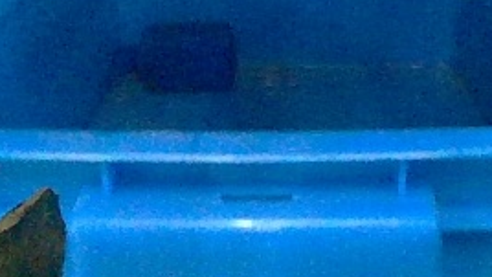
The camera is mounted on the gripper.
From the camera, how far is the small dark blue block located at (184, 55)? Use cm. approximately 58.7 cm
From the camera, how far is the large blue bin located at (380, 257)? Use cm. approximately 20.1 cm
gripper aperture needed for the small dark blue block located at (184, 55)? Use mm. approximately 76 mm
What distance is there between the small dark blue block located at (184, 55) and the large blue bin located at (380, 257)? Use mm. approximately 405 mm
